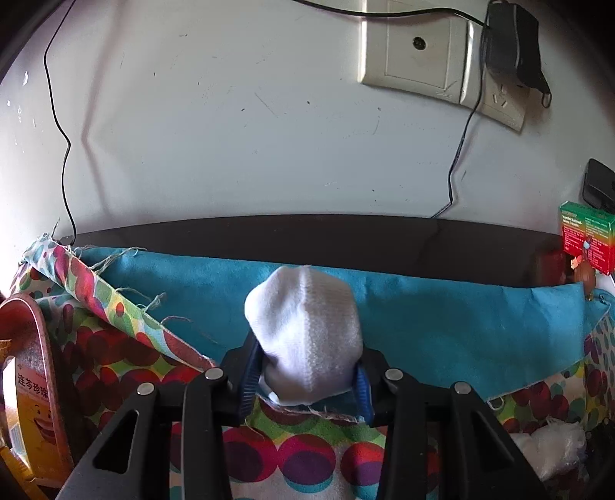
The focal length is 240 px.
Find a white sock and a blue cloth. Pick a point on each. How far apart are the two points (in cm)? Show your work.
White sock: at (302, 315), depth ≈ 8.9 cm
Blue cloth: at (500, 339), depth ≈ 11.5 cm
Gap across the image ≈ 14.1 cm
Depth gap = 11.5 - 8.9 = 2.6 cm
Straight-line distance = √(gap across the image² + depth gap²) = √(14.1² + 2.6²) = 14.3 cm
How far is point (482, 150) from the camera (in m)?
0.143
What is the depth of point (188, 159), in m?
0.164
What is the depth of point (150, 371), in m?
0.105
